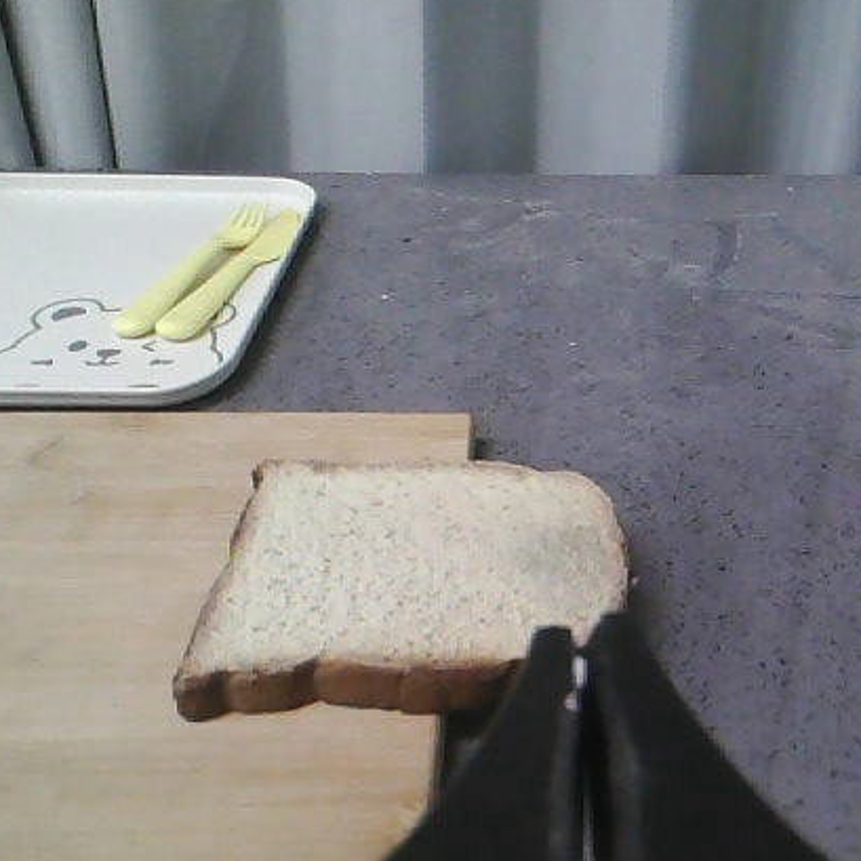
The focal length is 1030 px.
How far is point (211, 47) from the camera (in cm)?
72.8
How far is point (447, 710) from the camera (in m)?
0.320
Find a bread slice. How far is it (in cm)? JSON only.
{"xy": [394, 586], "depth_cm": 34.1}
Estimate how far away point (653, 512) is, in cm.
42.7
